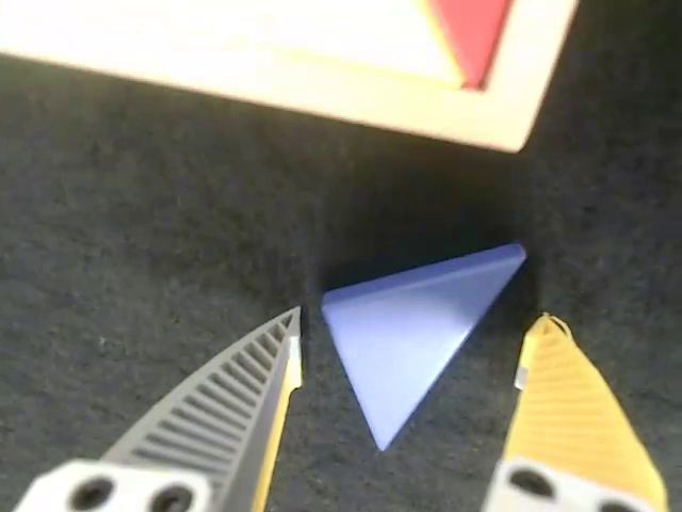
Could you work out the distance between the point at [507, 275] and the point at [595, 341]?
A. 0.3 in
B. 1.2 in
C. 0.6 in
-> B
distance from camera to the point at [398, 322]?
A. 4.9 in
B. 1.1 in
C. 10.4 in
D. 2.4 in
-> A
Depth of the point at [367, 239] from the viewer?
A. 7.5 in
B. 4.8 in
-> B
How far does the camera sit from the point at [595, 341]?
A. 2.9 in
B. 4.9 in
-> B
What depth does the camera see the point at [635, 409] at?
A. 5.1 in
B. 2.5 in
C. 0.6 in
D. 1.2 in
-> A
